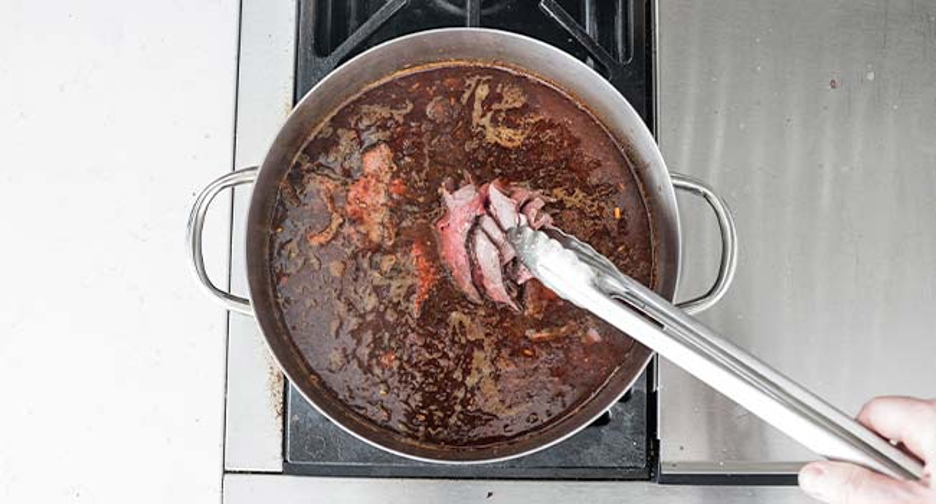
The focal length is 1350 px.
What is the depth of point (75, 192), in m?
1.30
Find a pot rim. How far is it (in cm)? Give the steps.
Pixel: (536, 434)
Edge pixels: (454, 464), (484, 28)
Size in the image = sqrt((484 - 454)^2 + (464 - 28)^2) = 437 px
True size: about 34.7 cm
Depth = focal length * true size / size in the image = 1350 * 34.7 / 437 = 107.2 cm
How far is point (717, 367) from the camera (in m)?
0.91
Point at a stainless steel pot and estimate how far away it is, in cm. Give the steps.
Pixel: (426, 55)
Edge pixels: (193, 249), (707, 189)
Size in the image = sqrt((707 - 193)^2 + (249 - 189)^2) = 517 px
True size: about 41.8 cm
Depth = focal length * true size / size in the image = 1350 * 41.8 / 517 = 109.1 cm
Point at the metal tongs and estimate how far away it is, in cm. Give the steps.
Pixel: (702, 350)
Edge pixels: (509, 232), (920, 477)
Size in the image = sqrt((920 - 509)^2 + (477 - 232)^2) = 478 px
True size: about 32.8 cm
Depth = focal length * true size / size in the image = 1350 * 32.8 / 478 = 92.6 cm
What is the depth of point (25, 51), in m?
1.31
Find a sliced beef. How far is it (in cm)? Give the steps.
Pixel: (487, 238)
Edge pixels: (480, 301), (491, 182)
Size in the image = sqrt((491 - 480)^2 + (301 - 182)^2) = 120 px
True size: about 9.4 cm
Depth = focal length * true size / size in the image = 1350 * 9.4 / 120 = 105.8 cm
